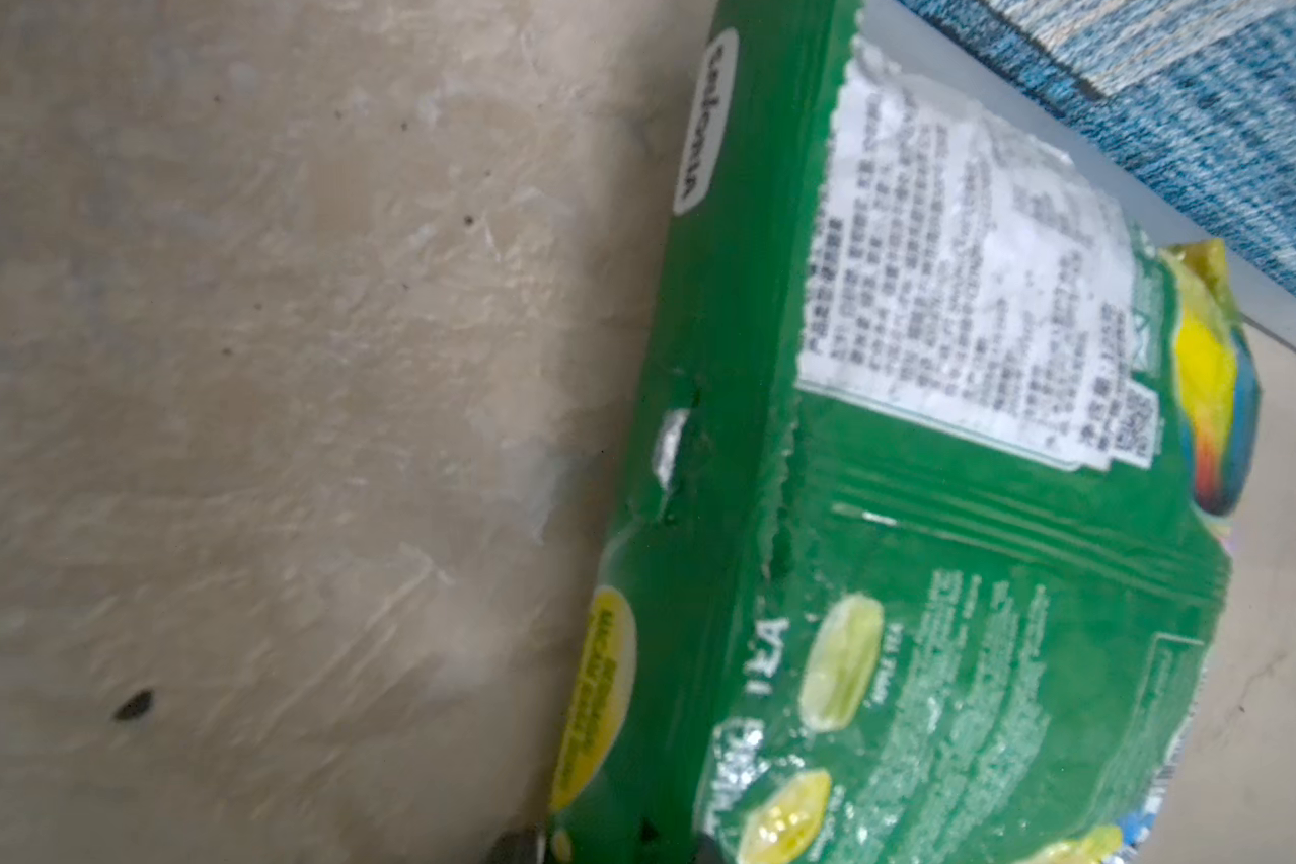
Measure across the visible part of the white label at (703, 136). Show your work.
Actual span: about 2.3 cm
Edges: (689, 210), (726, 29)
Span in pixels = sqrt((726 - 689)^2 + (210 - 29)^2) = 185 px
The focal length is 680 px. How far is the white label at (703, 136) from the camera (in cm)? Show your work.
Depth = focal length * actual span / span in pixels = 680 * 2.3 / 185 = 8.5 cm
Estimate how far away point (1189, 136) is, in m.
0.21
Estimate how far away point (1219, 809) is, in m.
0.22
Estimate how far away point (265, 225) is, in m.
0.08
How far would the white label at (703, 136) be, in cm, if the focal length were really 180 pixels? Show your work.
Depth = focal length * actual span / span in pixels = 180 * 2.3 / 185 = 2.2 cm
